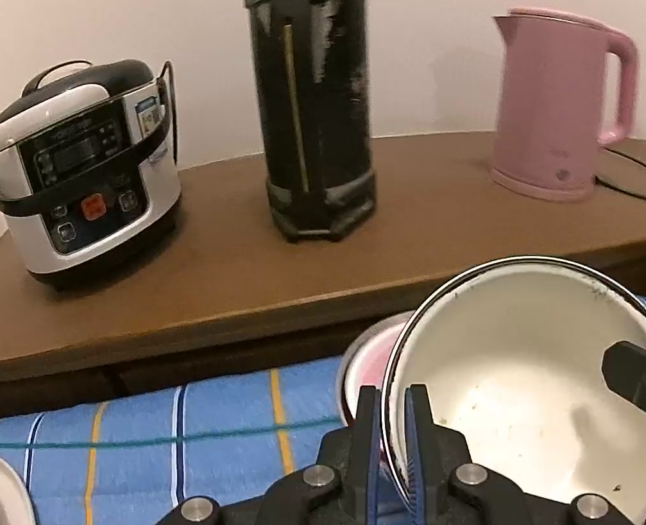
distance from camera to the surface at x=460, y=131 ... 66.0 cm
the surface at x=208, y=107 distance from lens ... 58.6 cm
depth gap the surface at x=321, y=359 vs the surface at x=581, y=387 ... 20.6 cm
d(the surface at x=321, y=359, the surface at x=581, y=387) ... 23.4 cm
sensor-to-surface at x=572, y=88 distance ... 34.9 cm
